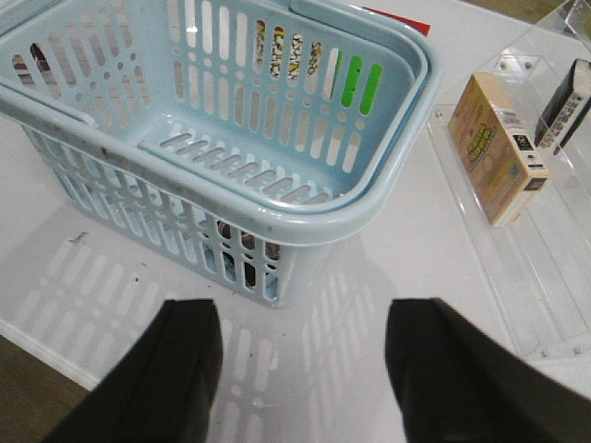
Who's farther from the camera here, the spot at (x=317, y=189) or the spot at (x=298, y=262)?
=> The spot at (x=317, y=189).
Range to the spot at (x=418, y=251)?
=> About 18.3 in.
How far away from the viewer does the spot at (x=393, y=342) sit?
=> About 4.1 in.
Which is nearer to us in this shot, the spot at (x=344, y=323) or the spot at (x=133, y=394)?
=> The spot at (x=133, y=394).
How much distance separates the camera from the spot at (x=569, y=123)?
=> About 16.9 in.
